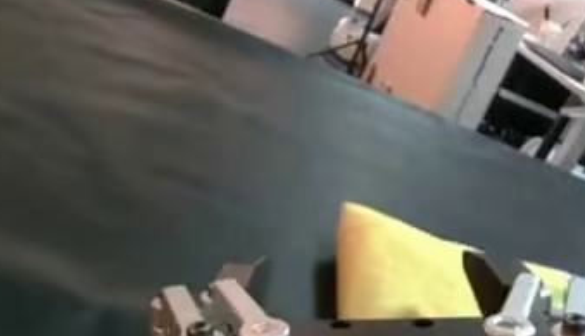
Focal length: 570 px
<question>Compute the depth of the surface at <70, 157> in camera coordinates. Roughly is fine.</question>
<answer>29 cm from the camera.</answer>
<question>Compute the depth of the surface at <359, 118> in camera coordinates. Roughly is fine.</question>
<answer>50 cm from the camera.</answer>
<question>Compute the depth of the surface at <523, 109> in camera coordinates. Roughly is fine.</question>
<answer>372 cm from the camera.</answer>
<question>Compute the depth of the surface at <142, 221> in camera coordinates. Roughly is fine.</question>
<answer>27 cm from the camera.</answer>
<question>Compute the depth of the surface at <252, 250> in camera coordinates. Roughly is fine.</question>
<answer>28 cm from the camera.</answer>
<question>Compute the depth of the surface at <240, 168> in camera coordinates. Roughly is fine.</question>
<answer>35 cm from the camera.</answer>
<question>What's the depth to the surface at <130, 122>? Roughly is fine.</question>
<answer>I'd say 34 cm.</answer>
<question>Compute the norm of the vector from the surface at <523, 109> to the surface at <240, 168>. Roughly is fine.</question>
<answer>They're about 376 cm apart.</answer>
